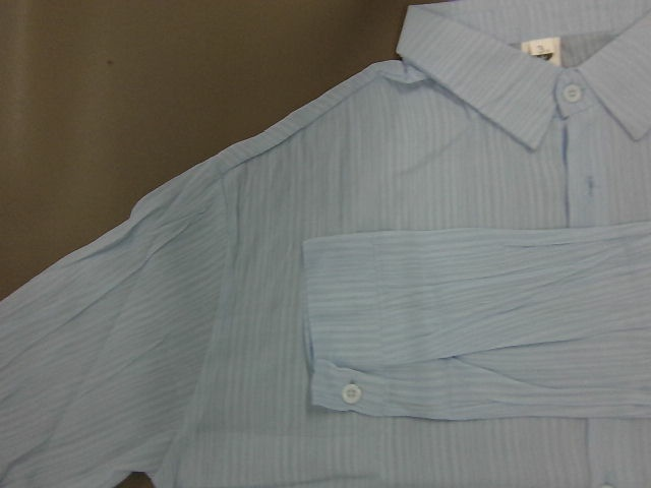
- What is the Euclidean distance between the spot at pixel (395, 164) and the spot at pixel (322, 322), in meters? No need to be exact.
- about 0.12 m
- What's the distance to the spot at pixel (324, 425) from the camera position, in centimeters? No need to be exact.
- about 31 cm
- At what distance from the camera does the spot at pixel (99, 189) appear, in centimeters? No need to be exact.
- about 36 cm
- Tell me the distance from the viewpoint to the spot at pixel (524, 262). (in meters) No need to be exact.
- about 0.31 m
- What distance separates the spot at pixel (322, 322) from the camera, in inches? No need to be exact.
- about 13 in
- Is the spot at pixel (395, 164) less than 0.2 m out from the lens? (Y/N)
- N
